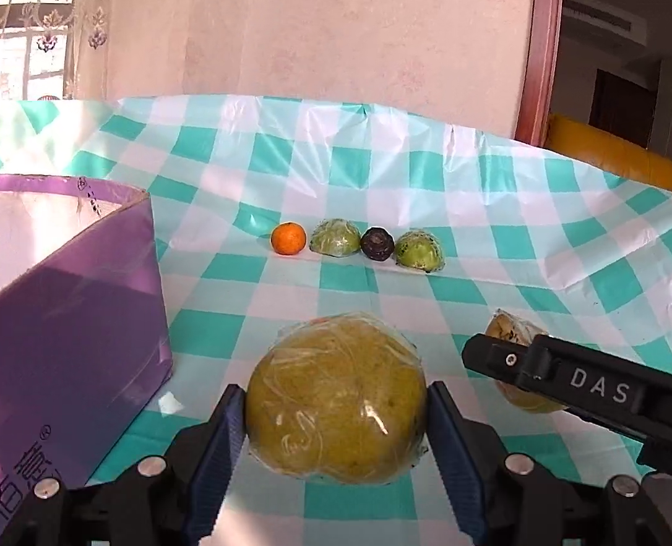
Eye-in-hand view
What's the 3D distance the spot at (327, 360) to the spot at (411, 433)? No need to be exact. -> Roughly 3 cm in a straight line.
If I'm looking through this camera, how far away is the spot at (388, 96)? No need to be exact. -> 89 cm from the camera.
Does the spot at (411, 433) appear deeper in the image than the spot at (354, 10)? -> Nope.
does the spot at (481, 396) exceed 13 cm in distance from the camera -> Yep.
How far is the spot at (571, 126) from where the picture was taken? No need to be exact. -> About 123 cm from the camera.
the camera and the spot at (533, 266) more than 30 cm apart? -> Yep.
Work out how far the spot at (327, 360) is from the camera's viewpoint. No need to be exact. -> Its depth is about 11 cm.
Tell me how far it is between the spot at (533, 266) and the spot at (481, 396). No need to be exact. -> 28 cm or so.
